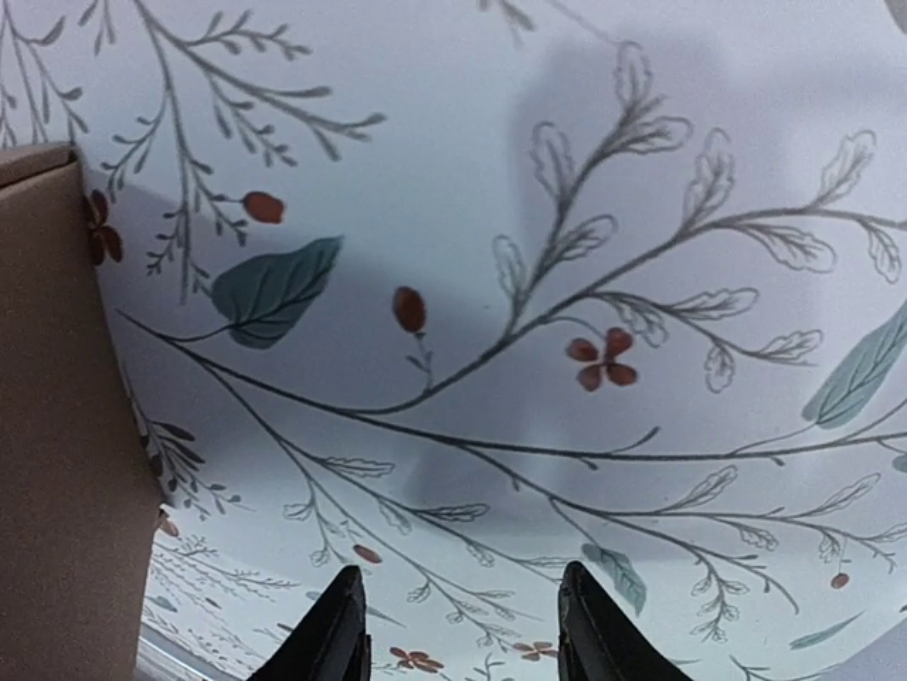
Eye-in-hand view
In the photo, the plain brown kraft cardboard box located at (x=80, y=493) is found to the left of the gripper.
